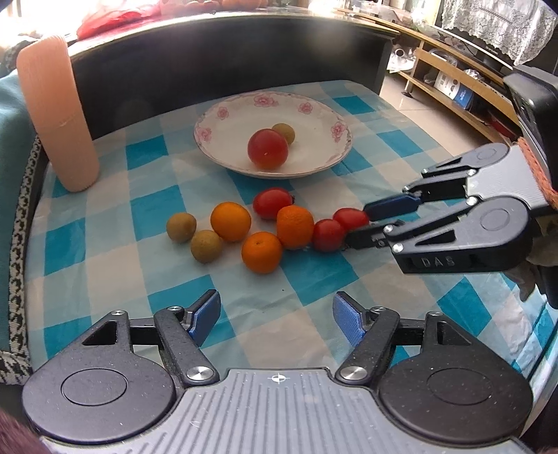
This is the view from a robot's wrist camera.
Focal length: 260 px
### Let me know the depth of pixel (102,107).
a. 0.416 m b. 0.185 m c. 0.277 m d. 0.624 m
c. 0.277 m

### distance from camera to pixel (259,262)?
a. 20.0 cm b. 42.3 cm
a. 20.0 cm

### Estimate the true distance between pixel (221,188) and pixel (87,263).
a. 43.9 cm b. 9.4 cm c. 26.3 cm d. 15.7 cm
d. 15.7 cm

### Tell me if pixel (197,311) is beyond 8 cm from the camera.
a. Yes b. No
a. Yes

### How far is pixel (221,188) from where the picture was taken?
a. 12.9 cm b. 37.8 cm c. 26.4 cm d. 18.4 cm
c. 26.4 cm

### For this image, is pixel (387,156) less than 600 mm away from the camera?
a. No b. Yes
b. Yes

